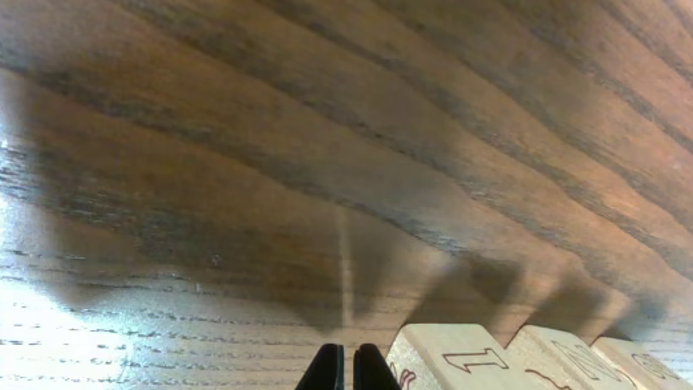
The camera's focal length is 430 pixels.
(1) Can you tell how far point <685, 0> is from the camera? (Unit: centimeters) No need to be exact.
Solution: 10 centimeters.
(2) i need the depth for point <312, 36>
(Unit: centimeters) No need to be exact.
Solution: 7 centimeters.
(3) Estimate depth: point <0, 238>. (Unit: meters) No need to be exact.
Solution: 0.07 meters.
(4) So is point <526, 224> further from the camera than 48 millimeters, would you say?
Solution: Yes.
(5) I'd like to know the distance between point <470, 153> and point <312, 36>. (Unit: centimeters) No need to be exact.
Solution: 4 centimeters.
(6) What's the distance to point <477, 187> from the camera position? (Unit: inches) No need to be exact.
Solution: 4 inches.
